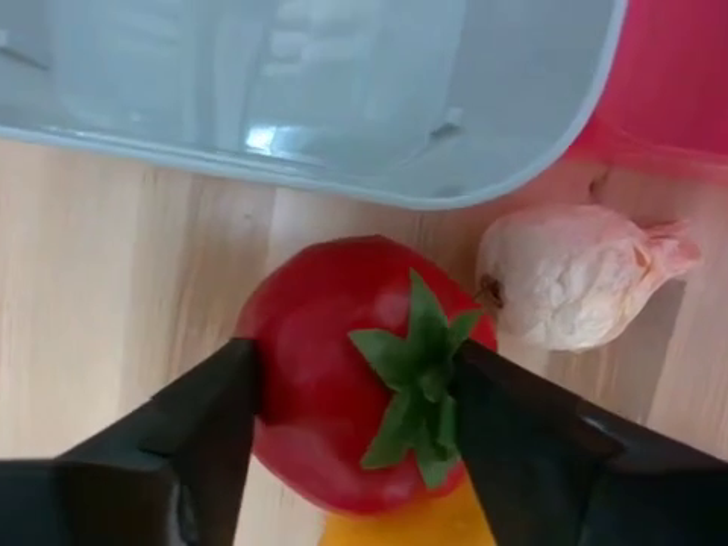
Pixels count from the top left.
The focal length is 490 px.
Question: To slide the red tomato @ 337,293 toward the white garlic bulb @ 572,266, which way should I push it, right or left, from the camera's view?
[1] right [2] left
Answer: 1

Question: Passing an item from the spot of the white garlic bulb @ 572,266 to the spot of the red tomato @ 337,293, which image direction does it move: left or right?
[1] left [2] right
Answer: 1

